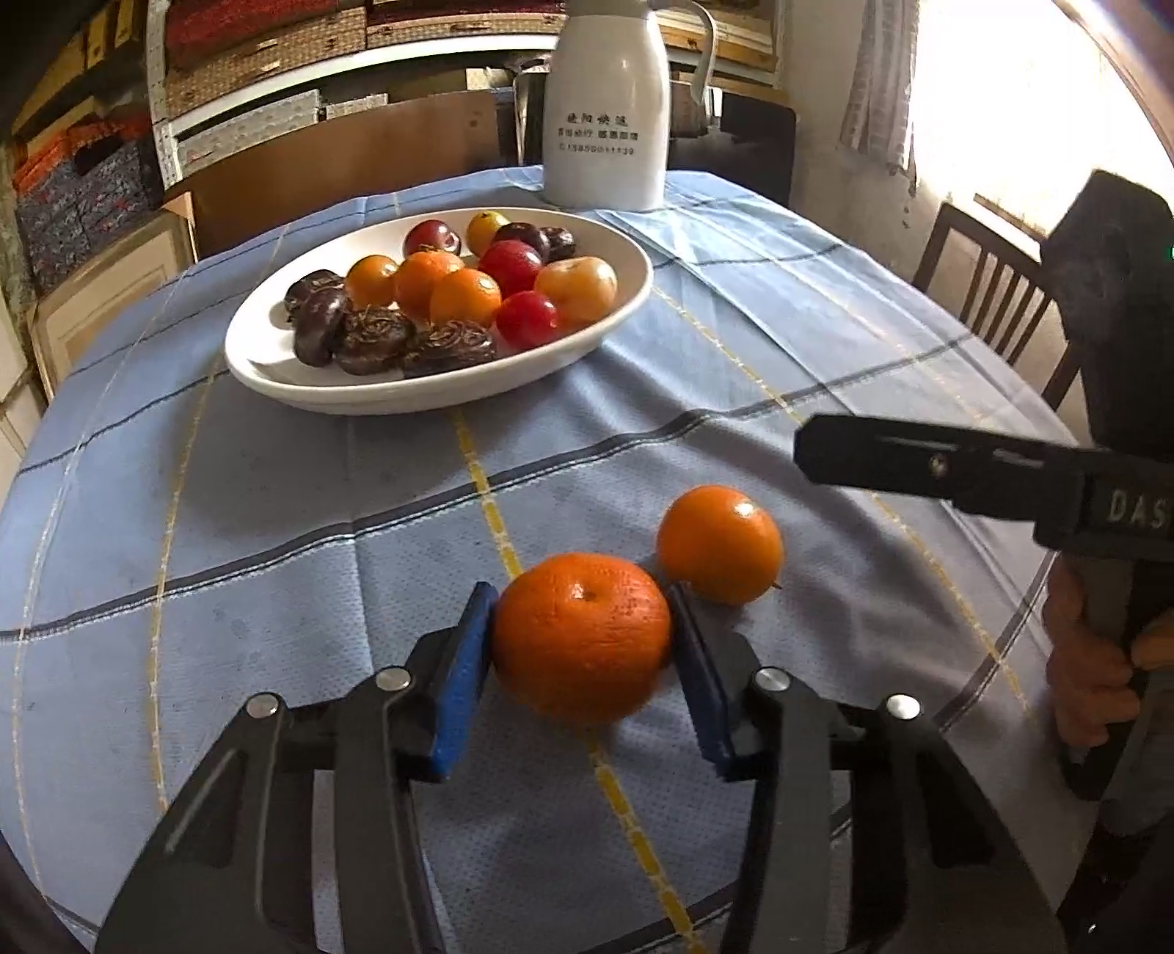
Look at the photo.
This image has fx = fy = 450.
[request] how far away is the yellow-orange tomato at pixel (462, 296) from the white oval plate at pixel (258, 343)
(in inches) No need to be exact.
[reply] 5 inches
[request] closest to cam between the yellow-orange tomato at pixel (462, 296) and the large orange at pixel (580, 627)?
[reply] the large orange
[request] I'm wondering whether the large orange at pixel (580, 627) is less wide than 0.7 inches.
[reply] no
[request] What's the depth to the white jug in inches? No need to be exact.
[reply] 13 inches
